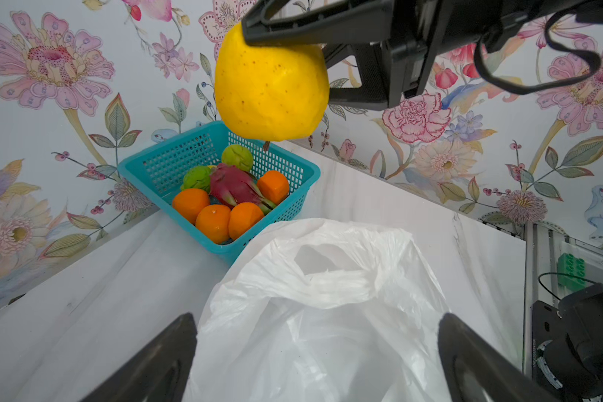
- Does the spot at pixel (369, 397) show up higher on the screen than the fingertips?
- No.
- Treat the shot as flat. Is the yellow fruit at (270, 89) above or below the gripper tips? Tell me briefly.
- In the shot, the yellow fruit at (270, 89) is above the gripper tips.
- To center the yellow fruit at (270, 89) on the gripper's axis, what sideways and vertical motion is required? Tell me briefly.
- Just 0.025 meters to the left and 0.070 meters up.
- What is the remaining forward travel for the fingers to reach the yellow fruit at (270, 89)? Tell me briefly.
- Still 0.090 meters.
